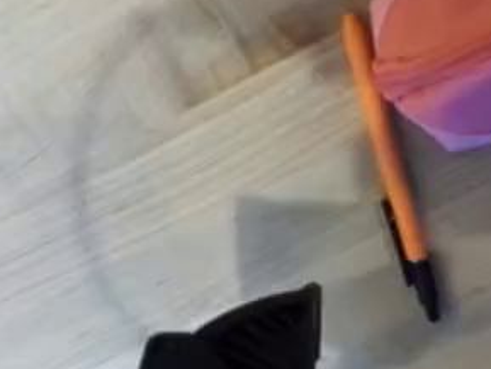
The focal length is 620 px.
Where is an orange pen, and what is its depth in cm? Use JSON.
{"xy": [400, 208], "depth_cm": 28.9}
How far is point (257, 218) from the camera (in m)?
0.298
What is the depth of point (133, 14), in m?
0.274
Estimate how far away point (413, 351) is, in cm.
31.6
